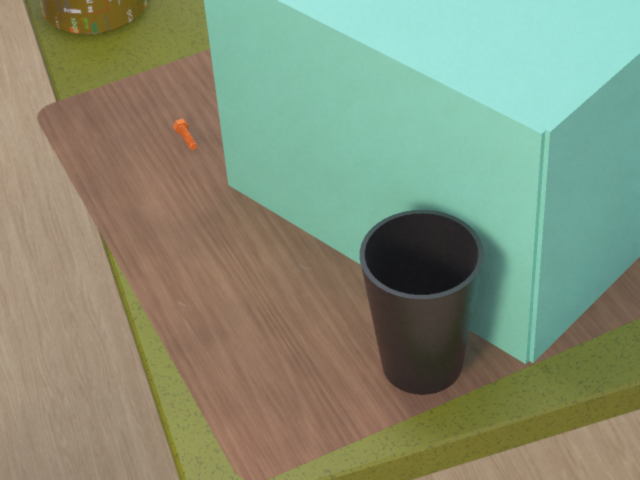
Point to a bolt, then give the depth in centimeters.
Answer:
(184,131), 110.4 centimeters

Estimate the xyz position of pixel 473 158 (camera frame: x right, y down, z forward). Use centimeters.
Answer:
(8.7, -4.6, 85.9)

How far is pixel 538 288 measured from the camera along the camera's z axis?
894mm

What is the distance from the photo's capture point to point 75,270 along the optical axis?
230.9 centimetres

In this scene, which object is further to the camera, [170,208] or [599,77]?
[170,208]

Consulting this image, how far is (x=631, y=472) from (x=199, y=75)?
1.07m

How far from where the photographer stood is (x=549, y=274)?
2.942ft

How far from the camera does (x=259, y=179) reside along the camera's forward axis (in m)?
1.04

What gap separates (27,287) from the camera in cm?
229.0

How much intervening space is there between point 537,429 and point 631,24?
9.90 inches

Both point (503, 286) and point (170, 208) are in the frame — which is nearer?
point (503, 286)

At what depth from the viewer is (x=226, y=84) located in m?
1.00

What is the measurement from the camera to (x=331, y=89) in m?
0.92

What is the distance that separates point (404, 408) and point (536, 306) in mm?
102

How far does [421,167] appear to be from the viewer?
0.90 m

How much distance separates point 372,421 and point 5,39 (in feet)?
6.44

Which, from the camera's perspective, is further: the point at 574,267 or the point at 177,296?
the point at 177,296

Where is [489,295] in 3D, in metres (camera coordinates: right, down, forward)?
(0.104, 0.034, 0.927)
